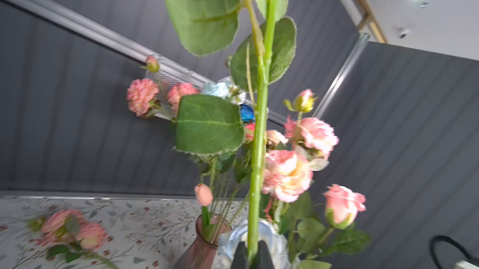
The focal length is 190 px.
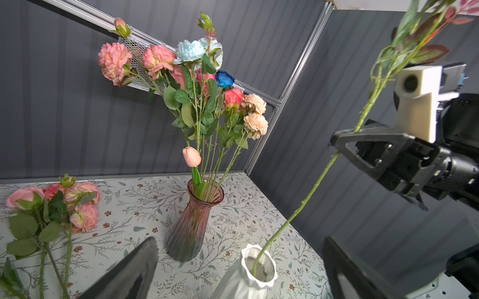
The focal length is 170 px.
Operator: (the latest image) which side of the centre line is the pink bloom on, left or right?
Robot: left
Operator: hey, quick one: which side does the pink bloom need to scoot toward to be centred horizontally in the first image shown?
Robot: right
